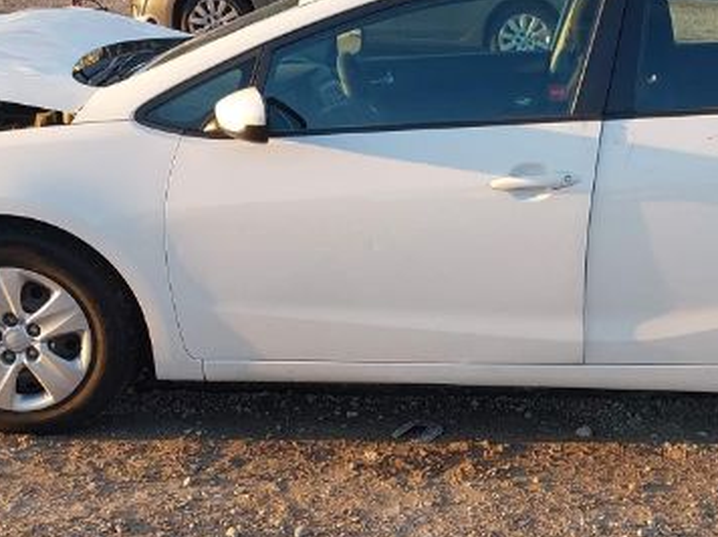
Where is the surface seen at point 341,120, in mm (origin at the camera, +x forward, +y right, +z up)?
(4160, -50, 469)

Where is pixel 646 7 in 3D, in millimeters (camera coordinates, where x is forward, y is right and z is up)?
(4072, 914, 835)

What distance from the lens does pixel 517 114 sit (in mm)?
4041

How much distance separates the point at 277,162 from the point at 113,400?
999 millimetres

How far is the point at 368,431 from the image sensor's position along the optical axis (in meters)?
4.53

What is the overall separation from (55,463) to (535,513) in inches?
60.8

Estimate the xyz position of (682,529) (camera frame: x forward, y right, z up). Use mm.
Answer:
(3766, 954, -774)

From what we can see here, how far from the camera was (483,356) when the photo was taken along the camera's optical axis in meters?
4.15

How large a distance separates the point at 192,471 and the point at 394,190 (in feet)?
3.61

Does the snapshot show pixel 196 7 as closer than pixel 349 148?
No

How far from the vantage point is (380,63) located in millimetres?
4181

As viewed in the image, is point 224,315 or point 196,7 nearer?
point 224,315

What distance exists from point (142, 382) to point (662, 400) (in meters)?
1.92

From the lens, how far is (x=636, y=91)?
4.01 metres

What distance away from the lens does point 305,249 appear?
4127 mm

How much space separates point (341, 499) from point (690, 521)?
1.06 m

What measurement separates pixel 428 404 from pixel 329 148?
1.13 m

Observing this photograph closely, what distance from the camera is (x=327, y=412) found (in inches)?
184

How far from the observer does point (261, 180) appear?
4.14 meters

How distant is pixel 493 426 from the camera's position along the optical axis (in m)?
4.54
